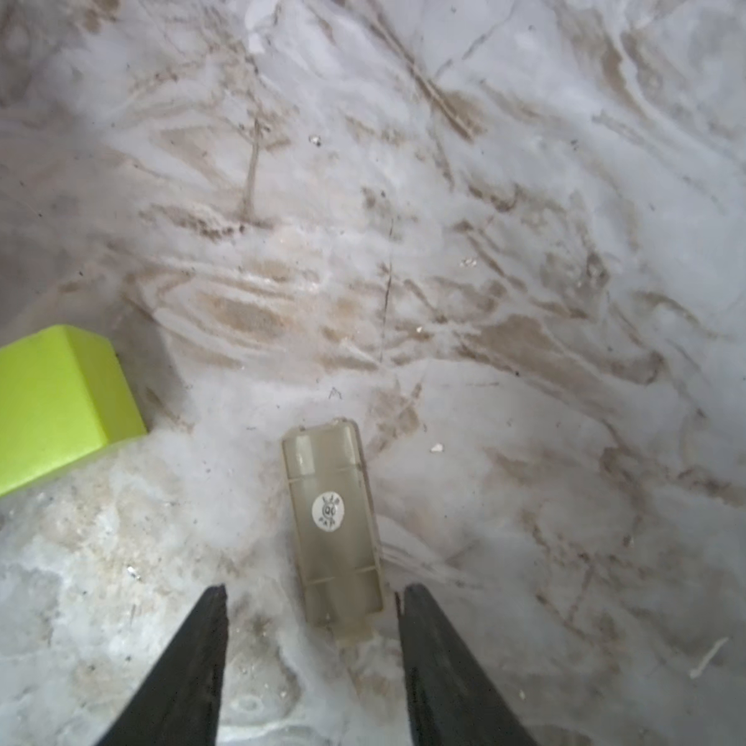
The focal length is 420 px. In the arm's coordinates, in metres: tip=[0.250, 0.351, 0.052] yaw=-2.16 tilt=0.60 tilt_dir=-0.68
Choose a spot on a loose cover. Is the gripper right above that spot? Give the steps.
Loose cover: pixel (332, 523)
Spot straight below the gripper: (303, 558)
Error right in the image ≈ 0.009 m
Error up in the image ≈ 0.010 m
Image right, in the arm's axes = (cos(yaw), sin(yaw)) = (cos(-2.16), sin(-2.16)) = (-0.556, -0.831)
Image up, in the arm's axes = (-sin(yaw), cos(yaw)) = (0.831, -0.556)
Move = error right × image right + error up × image up = 0.009 × (-0.556, -0.831) + 0.010 × (0.831, -0.556) = (0.003, -0.013) m
Goal = tip + move = (0.250, 0.351) + (0.003, -0.013) = (0.253, 0.338) m
Distance to move = √(0.003² + (-0.013)²) = 0.013 m
Lined up (within 0.02 m)? 0.013 < 0.02, so yes
